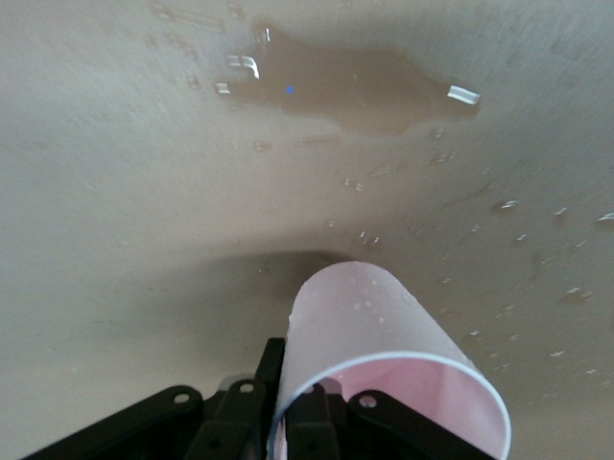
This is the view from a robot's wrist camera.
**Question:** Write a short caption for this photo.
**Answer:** Gripper holding a cup over a wet surface

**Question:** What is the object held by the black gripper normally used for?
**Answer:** Holding drinks

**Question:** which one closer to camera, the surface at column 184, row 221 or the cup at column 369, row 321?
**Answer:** The cup at column 369, row 321

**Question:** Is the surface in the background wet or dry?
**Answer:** It is wet, with a puddle and scattered droplets on it.

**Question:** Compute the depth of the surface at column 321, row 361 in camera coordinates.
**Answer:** Around 113 millimetres

